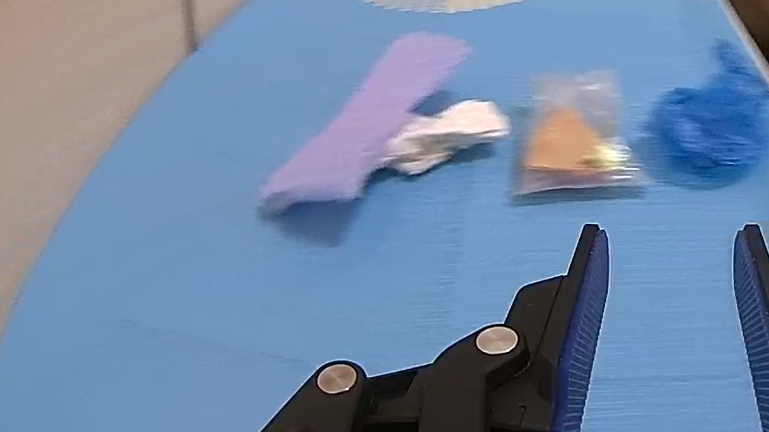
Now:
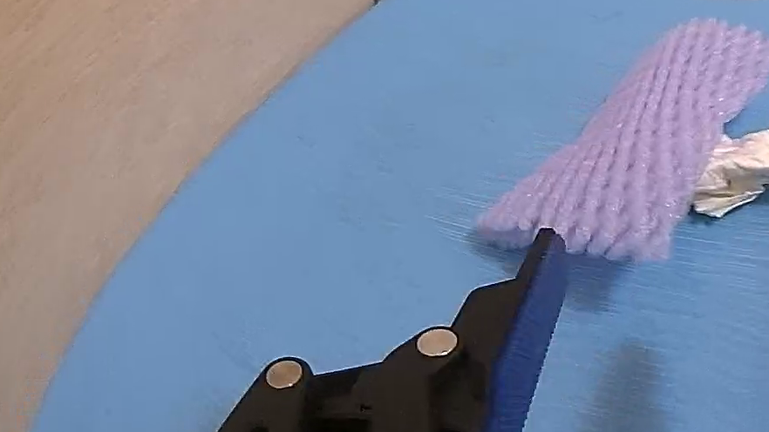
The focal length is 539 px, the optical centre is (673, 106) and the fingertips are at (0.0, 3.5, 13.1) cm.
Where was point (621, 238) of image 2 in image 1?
[333, 192]
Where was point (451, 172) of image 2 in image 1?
[242, 171]
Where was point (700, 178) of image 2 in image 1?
[391, 143]
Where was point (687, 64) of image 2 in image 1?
[395, 67]
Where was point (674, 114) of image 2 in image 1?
[378, 104]
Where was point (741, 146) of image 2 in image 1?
[430, 121]
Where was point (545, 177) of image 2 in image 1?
[296, 161]
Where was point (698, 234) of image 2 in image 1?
[407, 188]
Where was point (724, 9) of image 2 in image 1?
[450, 22]
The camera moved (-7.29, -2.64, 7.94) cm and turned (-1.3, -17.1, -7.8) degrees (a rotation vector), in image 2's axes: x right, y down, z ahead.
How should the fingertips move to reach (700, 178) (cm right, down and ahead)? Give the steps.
Match in image 1: (391, 143)
Lens distortion: too large to triangulate
Depth by eye ≈ 18.7 cm
Right of the camera = (x - centre x) * depth / focal length = (700 - 673) * 18.7 / 539 = 0.9 cm
Down from the camera = (y - centre y) * depth / focal length = (178 - 106) * 18.7 / 539 = 2.5 cm
From the fingertips = (right, down, depth) - fingertips = (0.9, 2.5, 18.7) - (0.0, 3.5, 13.1) = (0.9, -1.0, 5.6) cm
Is that point where the fingertips would close? no
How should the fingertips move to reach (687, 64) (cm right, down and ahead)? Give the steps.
Match in image 1: (395, 67)
Lens distortion: too large to triangulate
Depth by eye ≈ 23.6 cm
Right of the camera = (x - centre x) * depth / focal length = (687 - 673) * 23.6 / 539 = 0.6 cm
Down from the camera = (y - centre y) * depth / focal length = (64 - 106) * 23.6 / 539 = -1.8 cm
From the fingertips = (right, down, depth) - fingertips = (0.6, -1.8, 23.6) - (0.0, 3.5, 13.1) = (0.6, -5.3, 10.5) cm
Is that point where the fingertips would close? no
